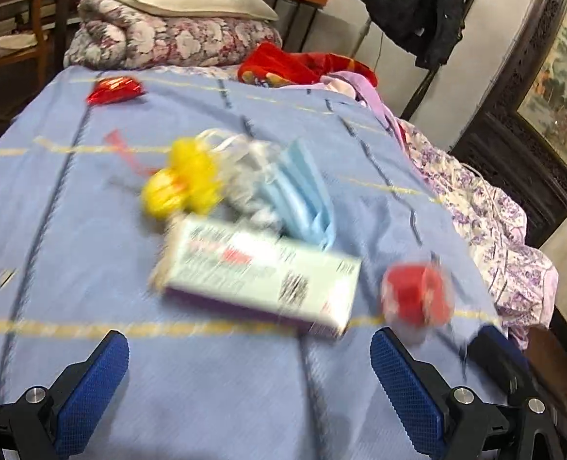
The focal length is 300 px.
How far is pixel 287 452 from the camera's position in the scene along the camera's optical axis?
0.12 meters

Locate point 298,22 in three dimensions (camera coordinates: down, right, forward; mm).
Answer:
(-1153, 117, 1372)

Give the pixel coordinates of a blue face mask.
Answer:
(303, 196)

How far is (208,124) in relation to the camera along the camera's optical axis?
0.28 metres

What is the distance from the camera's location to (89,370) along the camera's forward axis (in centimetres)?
7.0

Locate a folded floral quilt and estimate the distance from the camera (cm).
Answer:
(172, 40), 74.1 cm

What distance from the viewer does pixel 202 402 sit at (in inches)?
4.77

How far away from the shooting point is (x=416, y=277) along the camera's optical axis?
0.18 m

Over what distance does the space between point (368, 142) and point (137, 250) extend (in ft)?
1.04

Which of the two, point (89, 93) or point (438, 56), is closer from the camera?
point (89, 93)

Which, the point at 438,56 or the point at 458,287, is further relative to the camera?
the point at 438,56

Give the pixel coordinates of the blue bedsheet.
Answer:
[56,239]

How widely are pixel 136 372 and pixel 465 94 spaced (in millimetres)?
1577

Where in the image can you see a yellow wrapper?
(182, 181)

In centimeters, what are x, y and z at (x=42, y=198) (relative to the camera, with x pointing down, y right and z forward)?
(-2.6, -16.8, 15.9)

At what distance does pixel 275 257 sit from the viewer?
0.504 feet

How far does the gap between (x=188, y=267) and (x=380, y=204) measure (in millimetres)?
200

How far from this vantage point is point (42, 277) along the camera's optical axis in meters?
0.13

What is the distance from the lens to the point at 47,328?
112 millimetres

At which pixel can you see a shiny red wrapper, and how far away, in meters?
[114, 90], 0.252 meters

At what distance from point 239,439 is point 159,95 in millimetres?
330

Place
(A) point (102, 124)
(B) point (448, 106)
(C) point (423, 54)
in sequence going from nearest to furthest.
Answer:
(A) point (102, 124), (C) point (423, 54), (B) point (448, 106)
